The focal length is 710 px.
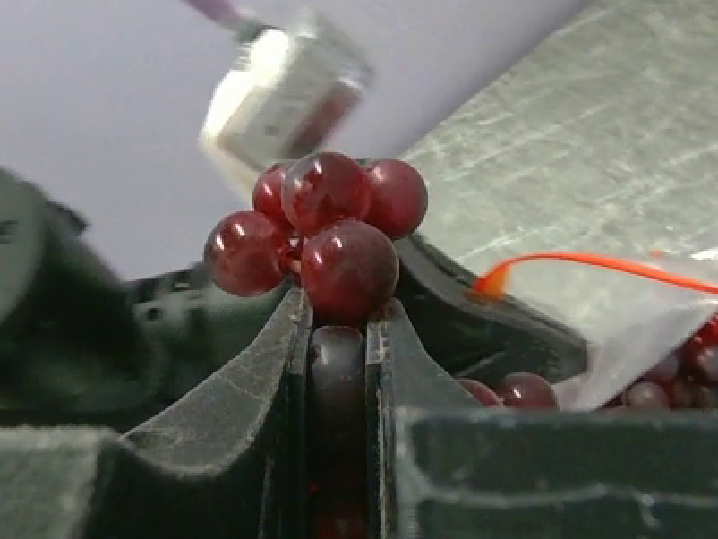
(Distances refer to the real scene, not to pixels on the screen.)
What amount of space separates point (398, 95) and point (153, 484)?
2.290ft

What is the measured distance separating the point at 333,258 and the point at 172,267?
665mm

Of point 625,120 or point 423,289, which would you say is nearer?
point 423,289

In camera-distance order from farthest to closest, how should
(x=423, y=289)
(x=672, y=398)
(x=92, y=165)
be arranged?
(x=92, y=165)
(x=672, y=398)
(x=423, y=289)

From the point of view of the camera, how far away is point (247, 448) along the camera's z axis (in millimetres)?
70

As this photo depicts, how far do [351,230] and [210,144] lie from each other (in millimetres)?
76

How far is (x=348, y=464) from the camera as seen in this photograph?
0.372 ft

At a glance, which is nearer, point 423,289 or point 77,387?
point 77,387

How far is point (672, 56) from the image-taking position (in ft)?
1.85

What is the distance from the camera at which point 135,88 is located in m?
0.64

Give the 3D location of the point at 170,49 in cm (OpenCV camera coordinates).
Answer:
(-16.8, -19.7, 62.2)

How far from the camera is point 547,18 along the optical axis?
702 mm

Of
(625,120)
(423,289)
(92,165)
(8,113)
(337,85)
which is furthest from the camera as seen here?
(92,165)

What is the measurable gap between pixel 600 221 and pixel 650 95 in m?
0.12

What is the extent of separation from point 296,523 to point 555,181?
51.4 cm

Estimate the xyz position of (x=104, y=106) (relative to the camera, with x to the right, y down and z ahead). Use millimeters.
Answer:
(-232, -149, 638)

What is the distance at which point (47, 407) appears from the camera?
0.646ft

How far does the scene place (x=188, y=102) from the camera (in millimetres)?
657

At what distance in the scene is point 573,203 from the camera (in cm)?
54.3

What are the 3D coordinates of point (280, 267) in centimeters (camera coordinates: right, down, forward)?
(-1.7, -0.1, 15.0)

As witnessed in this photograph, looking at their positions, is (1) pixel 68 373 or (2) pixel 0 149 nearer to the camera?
(1) pixel 68 373

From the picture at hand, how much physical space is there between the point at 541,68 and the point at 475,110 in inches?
2.89

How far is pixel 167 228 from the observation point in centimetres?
73.5
